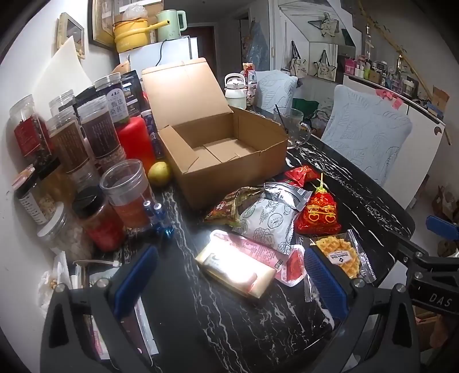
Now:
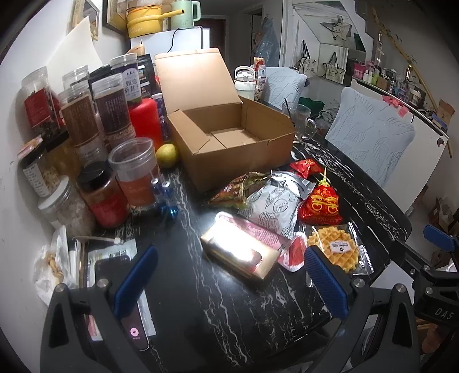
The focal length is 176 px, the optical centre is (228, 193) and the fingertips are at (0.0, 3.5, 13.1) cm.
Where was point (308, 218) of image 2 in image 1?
[305, 229]
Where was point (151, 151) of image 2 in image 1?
[141, 173]
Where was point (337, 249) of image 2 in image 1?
[336, 260]
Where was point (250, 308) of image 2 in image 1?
[249, 325]
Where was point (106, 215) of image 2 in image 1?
[103, 240]
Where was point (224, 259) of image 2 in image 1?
[220, 279]
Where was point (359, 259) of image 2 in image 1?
[361, 268]
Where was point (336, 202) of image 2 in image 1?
[334, 210]
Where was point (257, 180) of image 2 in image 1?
[250, 195]
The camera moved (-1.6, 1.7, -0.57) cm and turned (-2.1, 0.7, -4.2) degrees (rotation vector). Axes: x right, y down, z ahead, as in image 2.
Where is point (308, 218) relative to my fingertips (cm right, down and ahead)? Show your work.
Match in image 1: (305, 229)
Lens distortion: too large to triangulate
Depth ≈ 27.7 cm
Right of the camera ≈ 13.6 cm
Down from the camera ≈ 4.2 cm
Offset = (right, down, depth) − fingertips = (13.6, 4.2, 27.7) − (0.0, 3.5, 13.1) = (13.6, 0.7, 14.6) cm
Is that point where the fingertips would close? no
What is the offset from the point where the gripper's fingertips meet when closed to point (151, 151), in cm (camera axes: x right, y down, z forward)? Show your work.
Match in image 1: (141, 173)
Lens distortion: too large to triangulate
Depth ≈ 25.9 cm
Right of the camera ≈ -12.4 cm
Down from the camera ≈ -6.7 cm
Offset = (right, down, depth) − fingertips = (-12.4, -6.7, 25.9) − (0.0, 3.5, 13.1) = (-12.4, -10.2, 12.8) cm
Is that point where the fingertips would close? no
